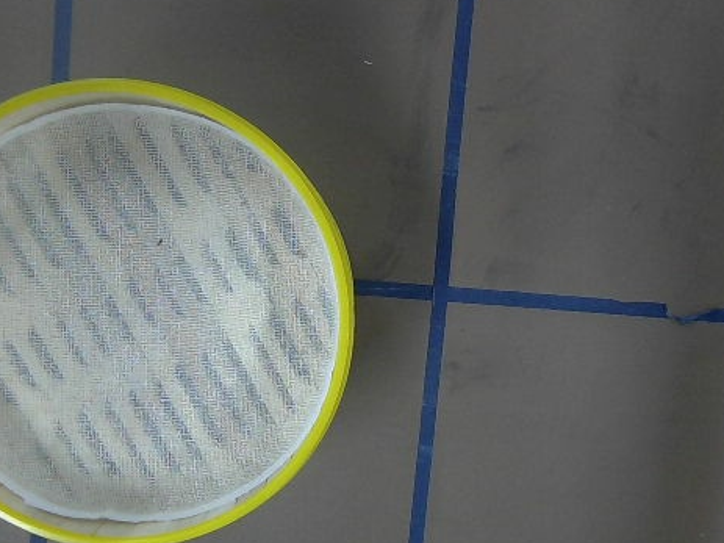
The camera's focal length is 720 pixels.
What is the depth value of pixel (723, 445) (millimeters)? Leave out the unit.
475
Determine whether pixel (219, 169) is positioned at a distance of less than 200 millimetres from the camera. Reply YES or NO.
NO
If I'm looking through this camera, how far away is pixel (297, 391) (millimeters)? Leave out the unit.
380
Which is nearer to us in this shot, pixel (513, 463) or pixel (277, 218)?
pixel (277, 218)
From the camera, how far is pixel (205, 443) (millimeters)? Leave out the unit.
383
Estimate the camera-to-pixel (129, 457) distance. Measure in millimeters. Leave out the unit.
382
